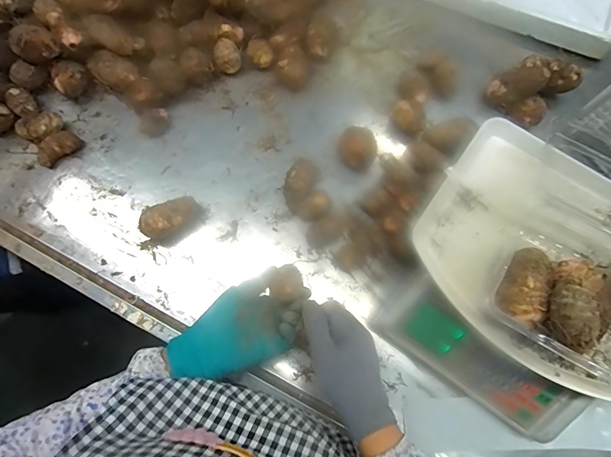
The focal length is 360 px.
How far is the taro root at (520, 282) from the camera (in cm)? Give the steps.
Endpoints: (544, 252), (513, 317)
Physical size ≈ 7.4 cm
Apparent size = √((544 - 513)² + (317 - 252)²) = 72 px
Depth = focal length × physical size / apparent size = 360 × 7.4 / 72 = 37.0 cm
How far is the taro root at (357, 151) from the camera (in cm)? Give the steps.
Endpoints: (356, 126), (356, 171)
Physical size ≈ 6.8 cm
Apparent size = 171 - 126 = 45 px
Depth = focal length × physical size / apparent size = 360 × 6.8 / 45 = 54.4 cm
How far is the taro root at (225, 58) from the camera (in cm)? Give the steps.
Endpoints: (227, 38), (228, 74)
Physical size ≈ 5.9 cm
Apparent size = √((228 - 227)² + (74 - 38)²) = 36 px
Depth = focal length × physical size / apparent size = 360 × 5.9 / 36 = 59.0 cm
